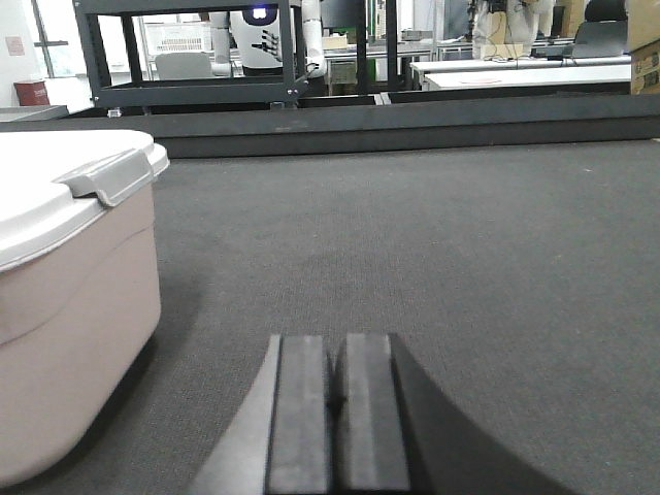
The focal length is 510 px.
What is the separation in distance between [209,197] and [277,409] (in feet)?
2.29

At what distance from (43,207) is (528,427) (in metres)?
0.29

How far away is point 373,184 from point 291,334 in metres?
0.41

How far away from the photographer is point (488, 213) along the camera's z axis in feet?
2.08

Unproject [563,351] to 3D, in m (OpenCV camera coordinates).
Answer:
(0.168, 0.088, 0.371)

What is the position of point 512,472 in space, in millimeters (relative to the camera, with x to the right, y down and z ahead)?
(24, 32, 68)

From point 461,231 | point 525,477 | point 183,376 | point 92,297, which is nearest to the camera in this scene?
point 525,477

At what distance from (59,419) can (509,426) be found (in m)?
0.25

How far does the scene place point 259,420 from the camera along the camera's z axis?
8.5 centimetres

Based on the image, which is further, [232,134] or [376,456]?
[232,134]

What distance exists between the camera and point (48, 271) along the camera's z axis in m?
0.25

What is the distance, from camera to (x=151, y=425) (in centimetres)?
32.1

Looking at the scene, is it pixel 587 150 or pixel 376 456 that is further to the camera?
pixel 587 150

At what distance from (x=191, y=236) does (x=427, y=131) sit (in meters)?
0.51

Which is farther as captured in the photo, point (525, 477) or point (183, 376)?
point (183, 376)

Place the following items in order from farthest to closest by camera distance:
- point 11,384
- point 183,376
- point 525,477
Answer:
1. point 183,376
2. point 11,384
3. point 525,477

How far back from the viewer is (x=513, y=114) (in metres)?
0.94

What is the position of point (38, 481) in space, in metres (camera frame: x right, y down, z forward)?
(-0.160, 0.138, 0.282)

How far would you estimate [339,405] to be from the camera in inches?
3.62

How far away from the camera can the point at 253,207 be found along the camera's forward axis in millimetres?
707

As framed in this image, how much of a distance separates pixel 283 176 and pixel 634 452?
64.9 centimetres

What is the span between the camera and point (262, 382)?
3.78 inches

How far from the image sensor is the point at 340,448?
3.19 inches
